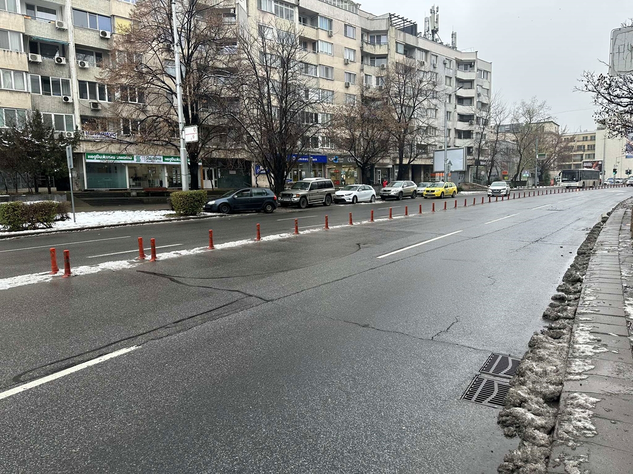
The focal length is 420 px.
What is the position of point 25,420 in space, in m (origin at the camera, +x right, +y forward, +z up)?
(-2.25, 3.20, -1.42)

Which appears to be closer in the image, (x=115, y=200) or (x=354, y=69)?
(x=115, y=200)

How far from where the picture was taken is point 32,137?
86.9 ft

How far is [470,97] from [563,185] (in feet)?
77.9

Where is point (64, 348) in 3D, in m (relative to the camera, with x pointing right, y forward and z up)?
(-2.79, 4.59, -1.23)

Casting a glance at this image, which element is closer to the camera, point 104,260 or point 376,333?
point 376,333

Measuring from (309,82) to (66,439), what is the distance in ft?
147

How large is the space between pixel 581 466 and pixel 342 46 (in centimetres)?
5508

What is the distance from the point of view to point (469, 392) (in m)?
3.66

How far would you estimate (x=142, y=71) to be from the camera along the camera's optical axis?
77.6 feet

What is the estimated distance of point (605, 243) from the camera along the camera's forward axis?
10641 millimetres

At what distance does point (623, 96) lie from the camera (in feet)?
38.9

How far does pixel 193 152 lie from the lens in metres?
25.8

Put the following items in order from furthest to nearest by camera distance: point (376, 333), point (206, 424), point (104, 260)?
point (104, 260), point (376, 333), point (206, 424)

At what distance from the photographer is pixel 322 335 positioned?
16.3 ft

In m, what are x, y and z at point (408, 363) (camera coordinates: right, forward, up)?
(0.93, 4.21, -1.28)

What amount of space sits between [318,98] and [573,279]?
36.2 metres

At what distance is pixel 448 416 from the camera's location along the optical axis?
3285 millimetres

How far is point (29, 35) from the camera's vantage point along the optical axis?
105 ft

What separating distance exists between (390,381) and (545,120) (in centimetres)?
8171

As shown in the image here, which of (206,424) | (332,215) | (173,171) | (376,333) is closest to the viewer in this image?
(206,424)

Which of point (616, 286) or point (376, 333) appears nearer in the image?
point (376, 333)

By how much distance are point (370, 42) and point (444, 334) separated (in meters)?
60.5
